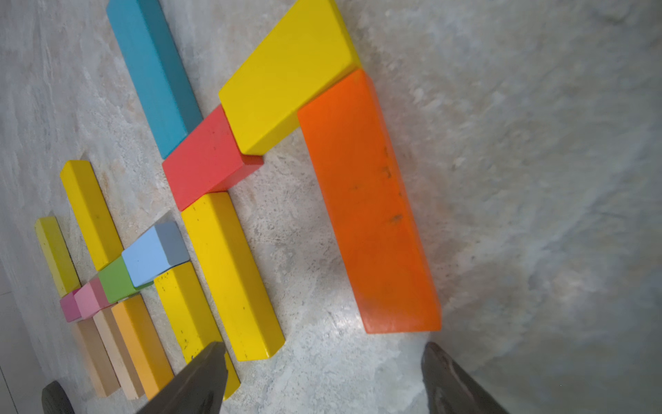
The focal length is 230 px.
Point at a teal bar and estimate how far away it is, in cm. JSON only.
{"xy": [154, 71], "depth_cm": 12.9}
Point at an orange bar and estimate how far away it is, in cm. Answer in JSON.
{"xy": [369, 200], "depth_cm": 8.4}
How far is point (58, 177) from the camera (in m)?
0.259
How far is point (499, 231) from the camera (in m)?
0.081
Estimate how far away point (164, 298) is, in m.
0.167
